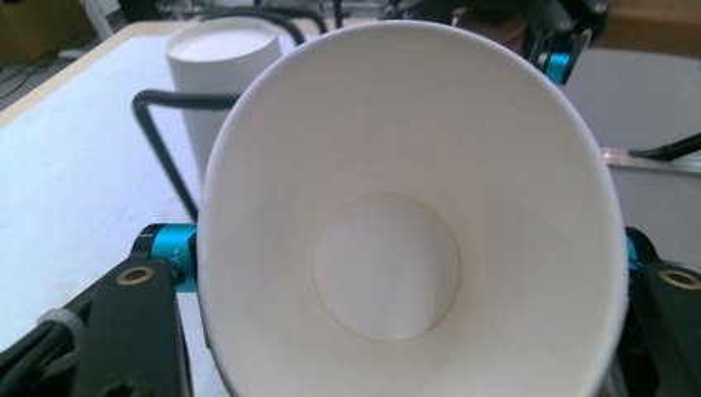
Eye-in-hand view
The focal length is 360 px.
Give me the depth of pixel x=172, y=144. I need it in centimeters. Approximately 34.5 cm
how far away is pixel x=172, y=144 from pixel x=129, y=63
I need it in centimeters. Approximately 23.3 cm
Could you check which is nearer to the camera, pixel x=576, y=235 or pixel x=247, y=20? Pixel x=576, y=235
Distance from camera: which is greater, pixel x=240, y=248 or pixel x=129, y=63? Pixel x=129, y=63
